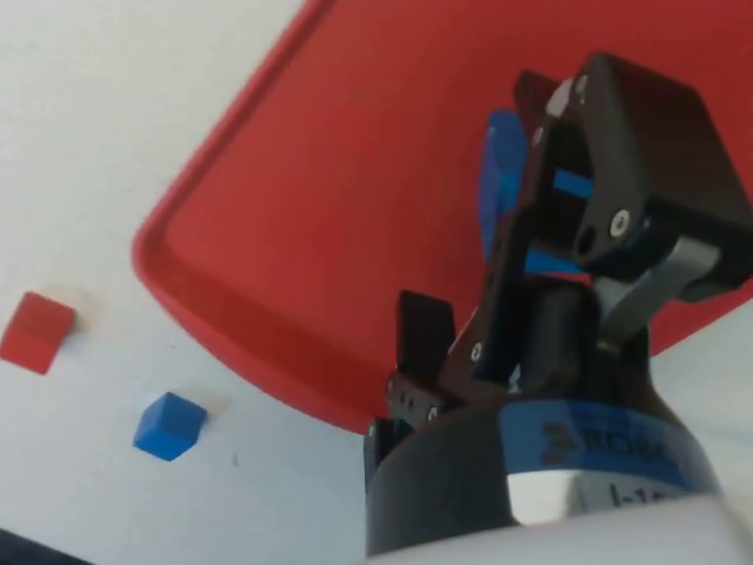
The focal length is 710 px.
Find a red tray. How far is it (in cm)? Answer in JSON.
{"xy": [325, 200], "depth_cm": 34.6}
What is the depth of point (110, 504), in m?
0.56
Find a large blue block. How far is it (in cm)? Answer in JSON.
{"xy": [506, 150], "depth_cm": 28.8}
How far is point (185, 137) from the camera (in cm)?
32.7
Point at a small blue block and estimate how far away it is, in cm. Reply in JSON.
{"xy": [171, 423], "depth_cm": 44.8}
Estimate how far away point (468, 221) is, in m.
0.35
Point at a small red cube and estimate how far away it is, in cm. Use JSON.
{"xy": [40, 324], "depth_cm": 39.3}
